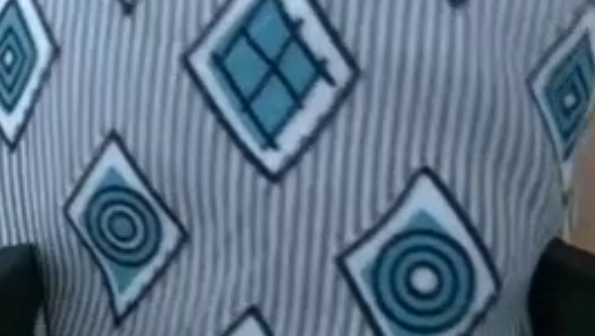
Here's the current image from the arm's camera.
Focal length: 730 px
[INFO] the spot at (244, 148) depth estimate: 9 cm.
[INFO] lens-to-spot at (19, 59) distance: 10 cm.
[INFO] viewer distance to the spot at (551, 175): 10 cm.
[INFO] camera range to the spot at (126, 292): 10 cm.
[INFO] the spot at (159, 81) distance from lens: 10 cm.
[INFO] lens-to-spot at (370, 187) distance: 9 cm.
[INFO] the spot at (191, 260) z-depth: 10 cm.
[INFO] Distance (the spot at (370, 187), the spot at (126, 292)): 4 cm.
